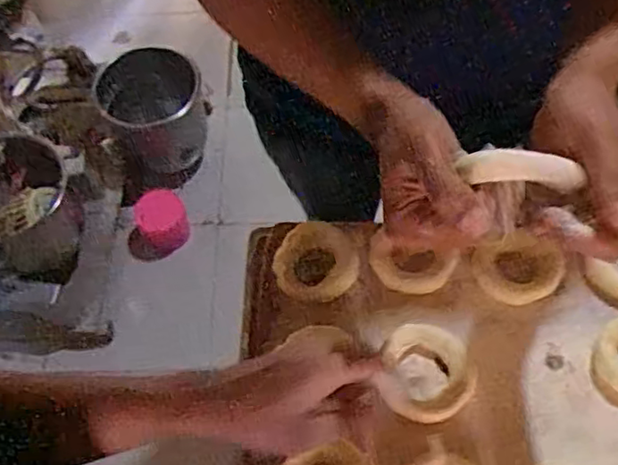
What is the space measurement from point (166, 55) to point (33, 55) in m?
0.309

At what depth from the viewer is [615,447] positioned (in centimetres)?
51.7

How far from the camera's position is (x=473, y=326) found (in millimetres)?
562

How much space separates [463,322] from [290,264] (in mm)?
165

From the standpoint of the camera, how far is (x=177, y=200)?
1631mm

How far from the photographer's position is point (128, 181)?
1.646 meters

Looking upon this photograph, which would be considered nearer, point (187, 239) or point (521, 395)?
point (521, 395)

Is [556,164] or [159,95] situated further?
[159,95]

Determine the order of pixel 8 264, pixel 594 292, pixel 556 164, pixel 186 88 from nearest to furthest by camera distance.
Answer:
pixel 556 164 → pixel 594 292 → pixel 8 264 → pixel 186 88

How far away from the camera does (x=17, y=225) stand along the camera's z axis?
138.9cm

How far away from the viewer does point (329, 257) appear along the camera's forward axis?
58.2cm

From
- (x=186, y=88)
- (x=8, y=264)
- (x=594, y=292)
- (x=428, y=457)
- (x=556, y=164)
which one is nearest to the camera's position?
(x=556, y=164)

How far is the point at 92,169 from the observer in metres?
1.616

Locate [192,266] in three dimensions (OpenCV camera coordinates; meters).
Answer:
(-0.301, 0.089, 1.636)

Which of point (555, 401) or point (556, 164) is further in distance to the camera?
point (555, 401)

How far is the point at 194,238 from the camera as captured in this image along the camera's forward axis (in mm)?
1650

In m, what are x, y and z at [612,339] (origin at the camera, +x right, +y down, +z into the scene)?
(0.264, 0.093, 0.553)

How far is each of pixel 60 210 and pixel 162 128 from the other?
1.123 ft

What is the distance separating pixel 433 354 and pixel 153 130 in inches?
47.57

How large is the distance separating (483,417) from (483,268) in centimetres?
13.3

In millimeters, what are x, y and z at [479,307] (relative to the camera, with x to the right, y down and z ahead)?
(153, 67, 570)

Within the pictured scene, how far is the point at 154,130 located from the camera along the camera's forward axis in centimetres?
159.3

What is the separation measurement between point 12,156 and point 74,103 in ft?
1.223
